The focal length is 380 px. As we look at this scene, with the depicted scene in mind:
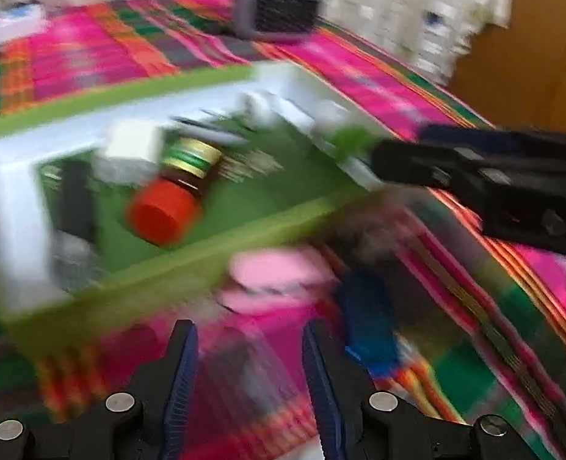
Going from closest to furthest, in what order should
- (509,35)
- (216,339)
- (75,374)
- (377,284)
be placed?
(75,374) < (216,339) < (377,284) < (509,35)

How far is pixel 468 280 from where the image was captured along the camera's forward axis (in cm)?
21.3

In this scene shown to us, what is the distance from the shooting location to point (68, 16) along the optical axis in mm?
398

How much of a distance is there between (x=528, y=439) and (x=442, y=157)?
15.3cm

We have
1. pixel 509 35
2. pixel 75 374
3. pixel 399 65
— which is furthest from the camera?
pixel 509 35

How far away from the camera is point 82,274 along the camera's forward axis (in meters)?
0.142

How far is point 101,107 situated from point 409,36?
3.079 feet

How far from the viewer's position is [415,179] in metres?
0.142

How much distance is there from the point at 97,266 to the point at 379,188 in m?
0.145

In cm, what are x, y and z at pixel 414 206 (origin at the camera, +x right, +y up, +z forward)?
(9.1, 1.6, 24.9)

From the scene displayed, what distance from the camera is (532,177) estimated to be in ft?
0.309

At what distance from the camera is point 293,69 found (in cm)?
29.0

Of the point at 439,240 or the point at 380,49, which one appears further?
the point at 380,49

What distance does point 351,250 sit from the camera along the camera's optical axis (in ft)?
0.680

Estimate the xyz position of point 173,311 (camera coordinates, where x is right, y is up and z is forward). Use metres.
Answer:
(-0.048, -0.036, 0.157)

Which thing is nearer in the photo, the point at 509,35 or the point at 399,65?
the point at 399,65

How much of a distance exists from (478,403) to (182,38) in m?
0.427

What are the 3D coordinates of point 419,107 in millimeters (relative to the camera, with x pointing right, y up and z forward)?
(149, 131, 372)

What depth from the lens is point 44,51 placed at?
0.309m

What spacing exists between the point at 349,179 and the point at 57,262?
18.4 centimetres

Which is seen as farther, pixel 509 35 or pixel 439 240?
pixel 509 35

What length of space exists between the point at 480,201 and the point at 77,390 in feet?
0.513

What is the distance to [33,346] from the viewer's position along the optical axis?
11.5 centimetres
